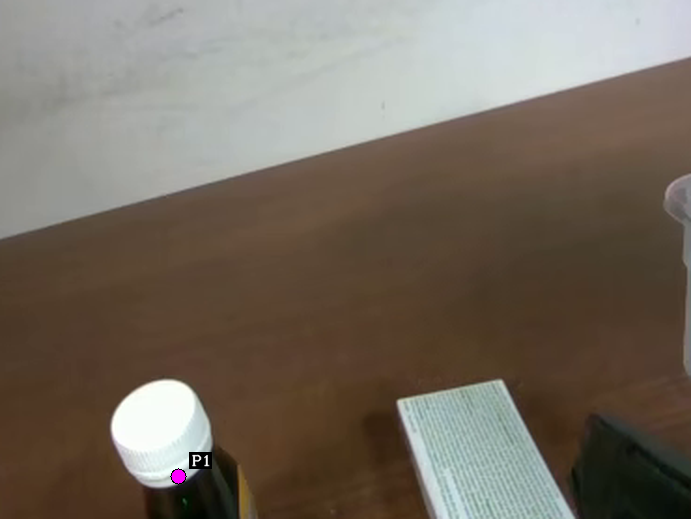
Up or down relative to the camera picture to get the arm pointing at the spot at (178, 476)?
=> Move down in the image.
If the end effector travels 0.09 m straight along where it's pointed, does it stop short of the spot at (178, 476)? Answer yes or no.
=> No
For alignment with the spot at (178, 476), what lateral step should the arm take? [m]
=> About 0.031 m to the left, I think.
